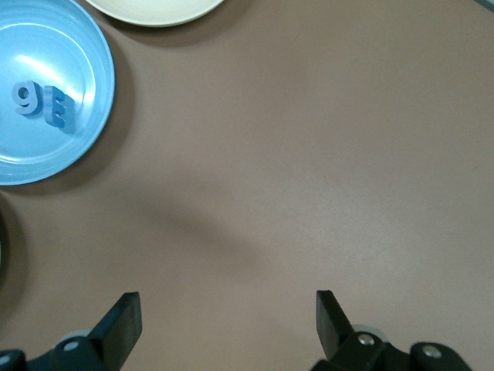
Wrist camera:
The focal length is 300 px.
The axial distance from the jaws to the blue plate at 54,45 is 16.6 cm.
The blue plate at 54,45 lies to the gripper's left.
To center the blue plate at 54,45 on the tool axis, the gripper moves 18.8 cm to the left and 18.7 cm up.
